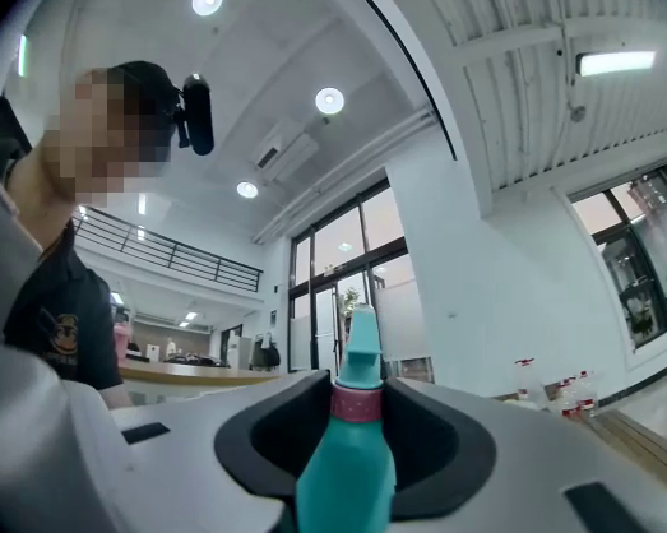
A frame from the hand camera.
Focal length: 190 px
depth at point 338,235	4.55 m.
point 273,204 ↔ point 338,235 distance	2.27 m.
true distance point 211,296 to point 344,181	4.42 m.
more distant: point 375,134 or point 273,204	Point 273,204.
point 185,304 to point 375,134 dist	6.58 m.
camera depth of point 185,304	4.95 m.
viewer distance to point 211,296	4.70 m.
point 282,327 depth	4.61 m.
